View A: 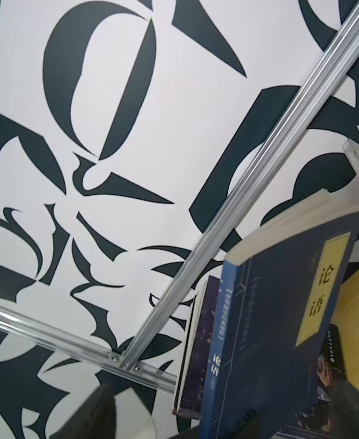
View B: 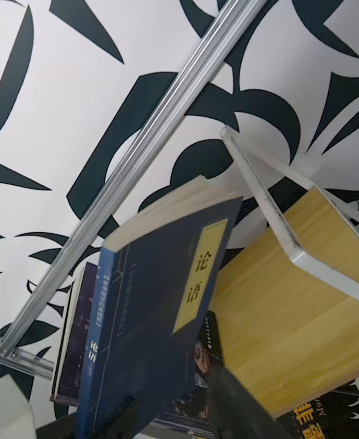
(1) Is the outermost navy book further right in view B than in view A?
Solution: no
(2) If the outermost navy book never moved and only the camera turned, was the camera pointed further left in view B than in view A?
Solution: no
